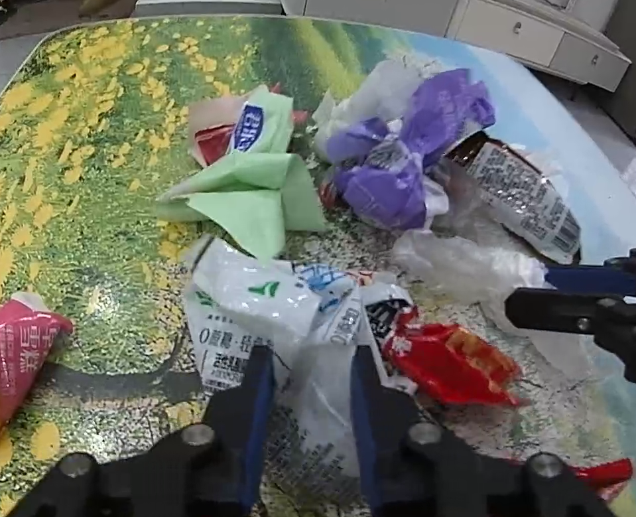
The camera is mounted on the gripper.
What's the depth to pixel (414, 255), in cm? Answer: ~19.2 cm
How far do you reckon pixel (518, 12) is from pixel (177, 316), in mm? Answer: ~1811 mm
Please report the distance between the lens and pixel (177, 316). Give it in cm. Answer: ~16.7 cm
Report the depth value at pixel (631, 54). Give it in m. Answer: ~1.525 m
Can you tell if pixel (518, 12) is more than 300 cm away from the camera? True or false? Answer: False
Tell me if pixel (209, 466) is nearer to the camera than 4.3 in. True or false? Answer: True
